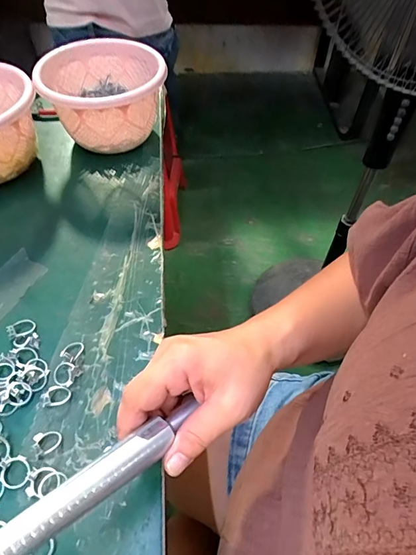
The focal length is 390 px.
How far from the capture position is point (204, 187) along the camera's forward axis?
158.1 centimetres

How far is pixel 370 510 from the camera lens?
17.7cm

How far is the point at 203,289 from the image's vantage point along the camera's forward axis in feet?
4.23

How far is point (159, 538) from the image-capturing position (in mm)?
255

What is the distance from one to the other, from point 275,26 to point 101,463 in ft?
5.79

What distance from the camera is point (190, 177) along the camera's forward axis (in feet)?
5.07

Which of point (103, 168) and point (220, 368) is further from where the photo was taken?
point (103, 168)

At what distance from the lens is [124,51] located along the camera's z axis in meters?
0.49

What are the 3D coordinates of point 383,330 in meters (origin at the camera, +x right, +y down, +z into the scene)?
(0.098, 0.030, 0.218)

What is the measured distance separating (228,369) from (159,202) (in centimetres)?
25.0

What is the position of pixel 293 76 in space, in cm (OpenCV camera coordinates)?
(45.5, -106.7, 205.7)

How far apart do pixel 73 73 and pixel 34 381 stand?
0.38m

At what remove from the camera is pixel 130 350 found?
0.33m

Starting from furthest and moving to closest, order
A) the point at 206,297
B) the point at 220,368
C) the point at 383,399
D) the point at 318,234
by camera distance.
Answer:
the point at 318,234
the point at 206,297
the point at 220,368
the point at 383,399

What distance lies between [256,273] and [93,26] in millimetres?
847

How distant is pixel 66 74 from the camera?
48.3 cm

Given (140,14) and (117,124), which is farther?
(140,14)

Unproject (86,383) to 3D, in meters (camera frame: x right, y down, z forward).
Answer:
(-0.099, 0.086, 0.314)

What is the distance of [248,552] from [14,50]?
81.63 inches

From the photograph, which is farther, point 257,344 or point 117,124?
point 117,124

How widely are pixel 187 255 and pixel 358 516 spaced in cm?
120.1

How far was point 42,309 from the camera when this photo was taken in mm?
357

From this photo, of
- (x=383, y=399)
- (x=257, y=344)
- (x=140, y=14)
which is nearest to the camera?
(x=383, y=399)
